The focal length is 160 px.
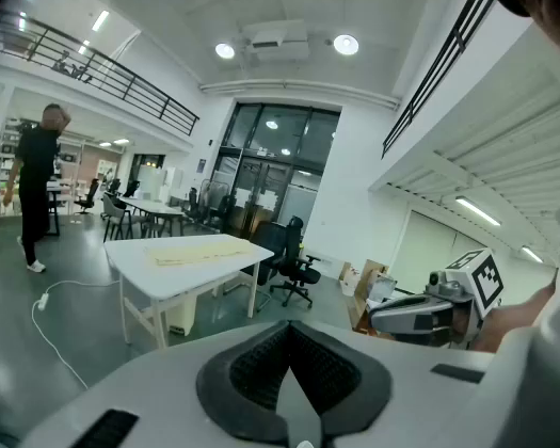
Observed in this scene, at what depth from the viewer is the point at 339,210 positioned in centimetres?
386.3

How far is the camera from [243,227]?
4.88 m

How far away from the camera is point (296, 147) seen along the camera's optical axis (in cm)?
457.4

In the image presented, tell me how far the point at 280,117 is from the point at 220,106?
2195 mm

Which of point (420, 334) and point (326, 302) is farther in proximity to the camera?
point (326, 302)

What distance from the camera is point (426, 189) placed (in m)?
2.67

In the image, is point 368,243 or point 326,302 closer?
point 326,302

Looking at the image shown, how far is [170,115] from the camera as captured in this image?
13.648 feet

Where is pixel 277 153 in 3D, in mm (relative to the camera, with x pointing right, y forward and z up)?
(-75, 4701, 2138)

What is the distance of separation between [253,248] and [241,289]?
93.3 cm

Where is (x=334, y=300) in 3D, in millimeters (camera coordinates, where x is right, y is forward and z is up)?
(966, 2575, -1351)

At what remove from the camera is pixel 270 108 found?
15.977 feet

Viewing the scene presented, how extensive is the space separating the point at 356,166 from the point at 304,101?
2568mm

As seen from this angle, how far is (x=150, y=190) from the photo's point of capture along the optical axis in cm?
514.4

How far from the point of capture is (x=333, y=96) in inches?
154.97

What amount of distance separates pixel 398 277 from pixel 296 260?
317.4cm

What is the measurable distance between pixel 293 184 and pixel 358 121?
252.5 centimetres

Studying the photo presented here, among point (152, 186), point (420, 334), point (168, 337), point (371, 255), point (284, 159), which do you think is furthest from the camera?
point (152, 186)

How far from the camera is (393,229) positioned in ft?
11.39

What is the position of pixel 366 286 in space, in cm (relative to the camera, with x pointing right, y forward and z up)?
(216.6, 352.9, -154.0)

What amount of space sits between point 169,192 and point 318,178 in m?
4.79

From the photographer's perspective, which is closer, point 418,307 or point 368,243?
point 418,307

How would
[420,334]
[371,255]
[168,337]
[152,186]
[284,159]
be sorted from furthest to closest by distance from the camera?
[152,186], [284,159], [371,255], [168,337], [420,334]
